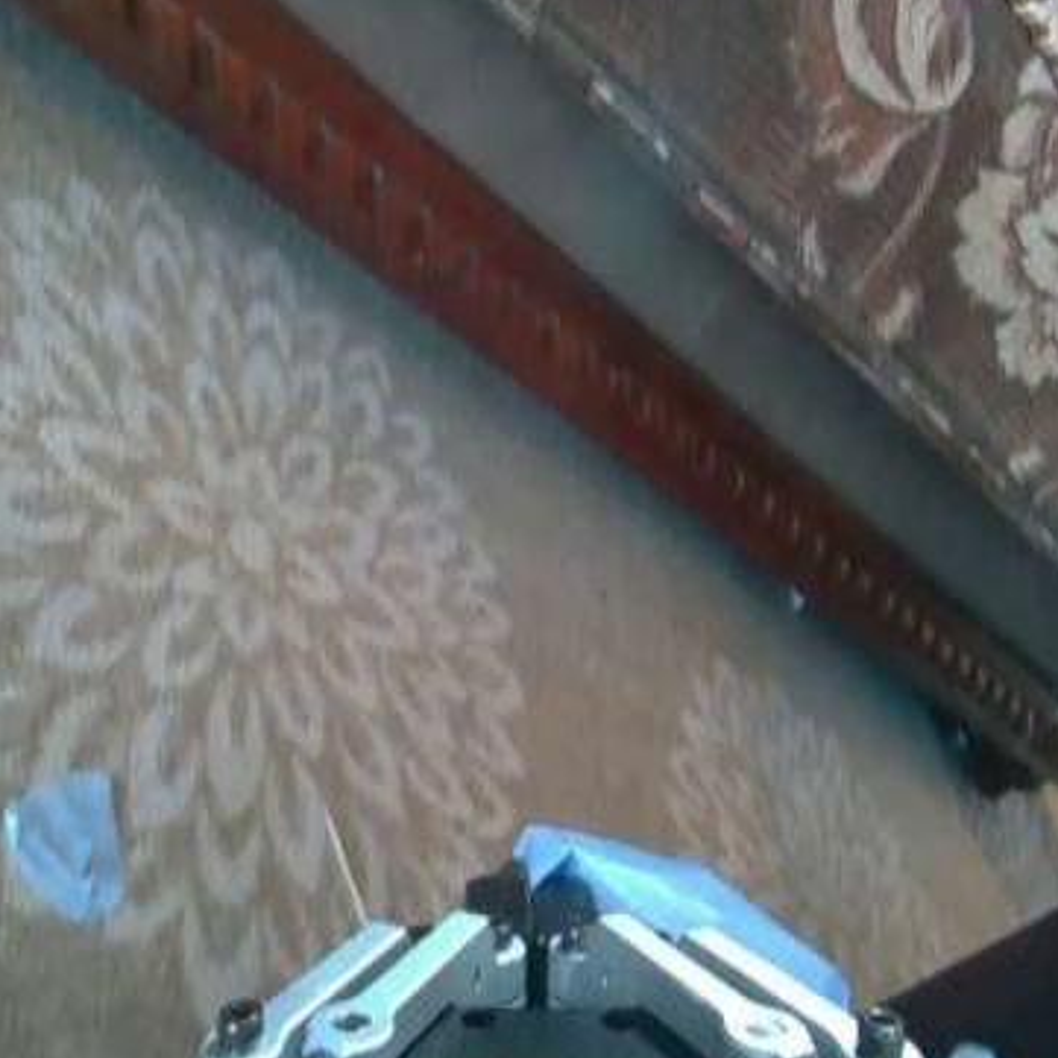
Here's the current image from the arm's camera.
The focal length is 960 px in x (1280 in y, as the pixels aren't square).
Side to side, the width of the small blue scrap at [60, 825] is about 4.8 centimetres.
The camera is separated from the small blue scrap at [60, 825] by 44.1 centimetres.
